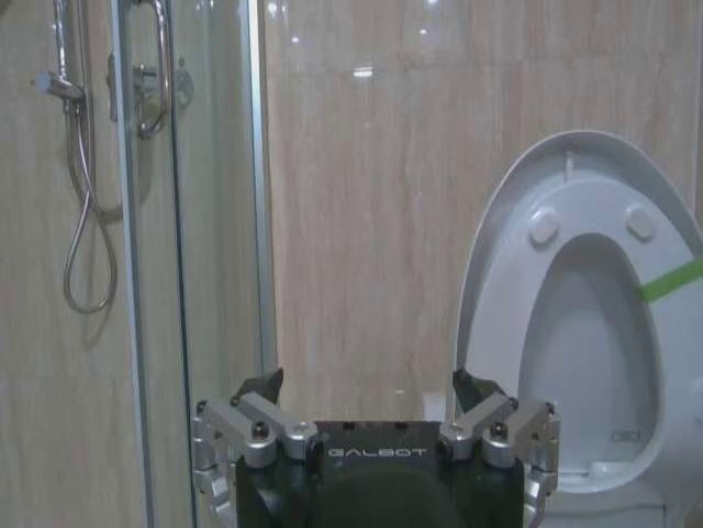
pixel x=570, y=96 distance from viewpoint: 87.6 centimeters
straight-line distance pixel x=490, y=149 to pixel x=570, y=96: 21.9 centimeters
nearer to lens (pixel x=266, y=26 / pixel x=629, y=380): pixel x=629, y=380
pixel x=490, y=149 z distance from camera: 89.2 centimeters
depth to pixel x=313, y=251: 91.8 centimeters
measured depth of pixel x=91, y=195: 95.6 centimeters
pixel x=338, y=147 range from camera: 91.4 centimeters
